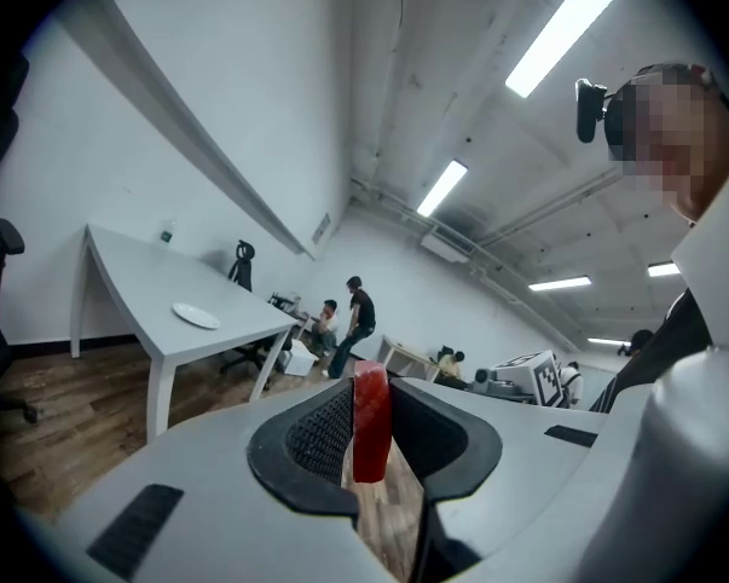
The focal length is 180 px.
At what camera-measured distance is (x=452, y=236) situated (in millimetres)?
3337

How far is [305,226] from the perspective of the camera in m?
2.556

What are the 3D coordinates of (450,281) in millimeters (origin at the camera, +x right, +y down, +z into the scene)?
(1990, -238, 4008)

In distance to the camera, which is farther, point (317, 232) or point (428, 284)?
point (428, 284)

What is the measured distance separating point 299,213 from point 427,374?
13.193ft

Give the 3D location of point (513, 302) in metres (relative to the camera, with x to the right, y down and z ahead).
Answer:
(3.615, 0.284, 3.727)

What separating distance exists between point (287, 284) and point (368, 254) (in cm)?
181.2

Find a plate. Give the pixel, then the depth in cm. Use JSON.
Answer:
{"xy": [196, 315], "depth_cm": 49.8}

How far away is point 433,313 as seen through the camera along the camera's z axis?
392.4 centimetres

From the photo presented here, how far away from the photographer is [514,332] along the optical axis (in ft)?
13.066

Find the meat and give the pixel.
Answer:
[370,420]

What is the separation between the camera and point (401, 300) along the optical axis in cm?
391.7

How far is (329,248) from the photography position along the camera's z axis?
3.936 m

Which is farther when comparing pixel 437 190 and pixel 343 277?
pixel 343 277

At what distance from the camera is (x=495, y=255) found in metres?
3.773

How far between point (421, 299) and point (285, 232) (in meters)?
2.992

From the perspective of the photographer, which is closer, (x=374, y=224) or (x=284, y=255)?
(x=284, y=255)

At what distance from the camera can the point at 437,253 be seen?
12.748 feet

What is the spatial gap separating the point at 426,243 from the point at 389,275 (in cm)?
103.9
